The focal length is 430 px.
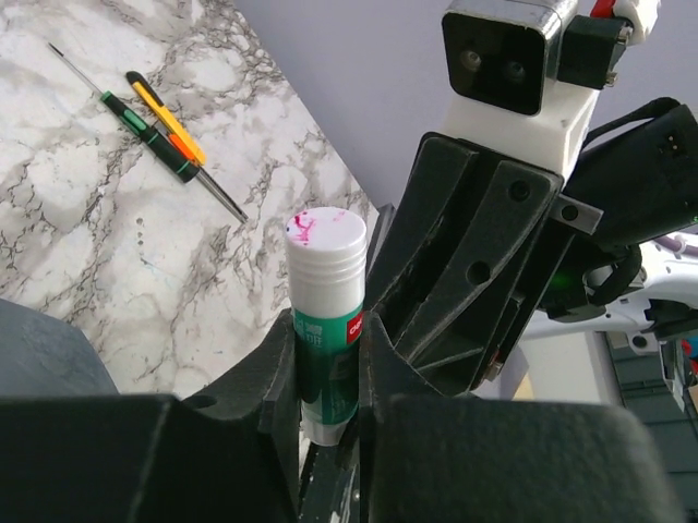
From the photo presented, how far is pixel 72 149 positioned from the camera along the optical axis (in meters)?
0.332

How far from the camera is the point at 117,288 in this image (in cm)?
33.0

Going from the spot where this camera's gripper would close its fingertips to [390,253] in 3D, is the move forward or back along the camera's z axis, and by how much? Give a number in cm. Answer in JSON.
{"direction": "forward", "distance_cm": 2.0}

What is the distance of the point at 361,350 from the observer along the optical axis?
0.354 feet

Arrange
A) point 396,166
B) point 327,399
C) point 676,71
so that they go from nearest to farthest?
point 327,399, point 676,71, point 396,166

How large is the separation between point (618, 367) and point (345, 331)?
7.788 feet

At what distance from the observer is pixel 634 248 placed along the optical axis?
259mm

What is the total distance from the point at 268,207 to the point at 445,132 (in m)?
0.363

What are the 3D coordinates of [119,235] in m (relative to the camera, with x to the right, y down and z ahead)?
(-0.189, -0.025, 0.344)

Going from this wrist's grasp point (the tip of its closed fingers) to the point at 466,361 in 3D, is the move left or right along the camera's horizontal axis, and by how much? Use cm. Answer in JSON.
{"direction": "right", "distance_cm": 5.5}

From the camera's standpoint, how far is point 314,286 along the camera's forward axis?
102mm

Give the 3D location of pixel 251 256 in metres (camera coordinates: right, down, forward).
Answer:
(-0.110, -0.011, 0.464)

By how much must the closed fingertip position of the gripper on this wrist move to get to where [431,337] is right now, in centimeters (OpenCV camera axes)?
(3.5, 0.7, 0.7)

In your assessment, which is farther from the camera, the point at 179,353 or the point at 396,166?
the point at 396,166

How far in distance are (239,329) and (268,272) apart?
0.084 meters

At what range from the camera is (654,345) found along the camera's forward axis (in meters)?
0.452

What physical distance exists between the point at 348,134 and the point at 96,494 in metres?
0.717

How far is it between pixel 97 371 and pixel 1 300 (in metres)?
0.070

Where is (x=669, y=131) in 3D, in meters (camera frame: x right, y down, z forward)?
(0.146, -0.062, 0.195)

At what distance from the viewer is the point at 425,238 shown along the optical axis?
166mm

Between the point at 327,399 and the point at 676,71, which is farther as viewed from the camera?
the point at 676,71

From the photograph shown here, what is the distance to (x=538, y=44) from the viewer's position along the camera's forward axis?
13.6 centimetres

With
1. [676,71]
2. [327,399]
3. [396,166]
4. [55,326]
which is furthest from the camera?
[396,166]

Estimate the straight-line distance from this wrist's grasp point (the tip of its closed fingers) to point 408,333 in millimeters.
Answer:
29

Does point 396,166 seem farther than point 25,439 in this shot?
Yes

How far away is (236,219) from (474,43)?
35.6 cm

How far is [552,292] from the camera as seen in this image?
278 mm
